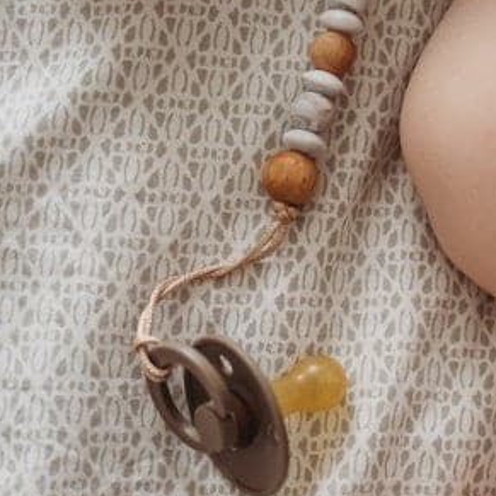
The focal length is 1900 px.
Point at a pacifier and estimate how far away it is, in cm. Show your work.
Location: (241, 406)
Endpoints: (147, 384), (338, 404)
Span in the image = √((338 − 147)² + (404 − 384)²) = 192 px
Real span ≈ 4.9 cm
Depth = focal length × real span / span in the image = 1900 × 4.9 / 192 = 48.5 cm
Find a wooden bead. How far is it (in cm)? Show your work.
Location: (290, 178)
Endpoints: (270, 155), (309, 200)
Span in the image = √((309 − 270)² + (200 − 155)²) = 60 px
Real span ≈ 1.6 cm
Depth = focal length × real span / span in the image = 1900 × 1.6 / 60 = 50.7 cm
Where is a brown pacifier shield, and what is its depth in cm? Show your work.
Location: (261, 409)
Endpoints: (215, 338), (273, 493)
Span in the image = √((273 − 215)² + (493 − 338)²) = 165 px
Real span ≈ 4.2 cm
Depth = focal length × real span / span in the image = 1900 × 4.2 / 165 = 48.4 cm
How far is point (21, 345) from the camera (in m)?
0.515
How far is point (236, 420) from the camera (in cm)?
47.6
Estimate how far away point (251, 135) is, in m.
0.524
